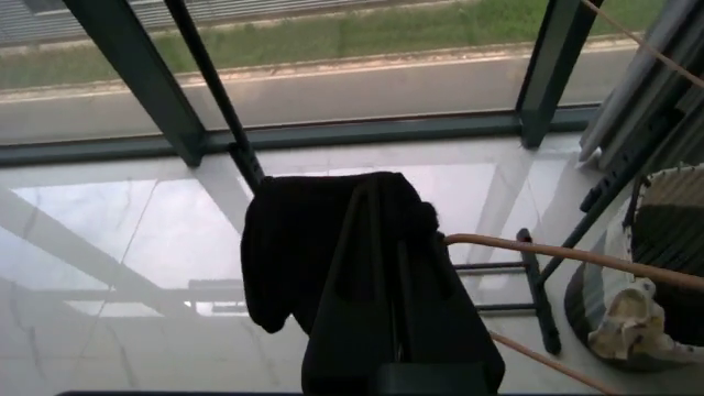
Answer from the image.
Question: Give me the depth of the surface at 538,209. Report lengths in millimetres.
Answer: 1291 mm

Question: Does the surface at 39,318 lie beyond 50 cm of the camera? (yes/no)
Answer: Yes

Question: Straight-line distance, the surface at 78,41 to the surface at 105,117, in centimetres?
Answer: 36.5 cm

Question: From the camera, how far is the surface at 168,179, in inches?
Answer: 59.7 in

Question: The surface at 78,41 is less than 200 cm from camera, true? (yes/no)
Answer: Yes

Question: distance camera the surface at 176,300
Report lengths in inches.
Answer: 48.2 in

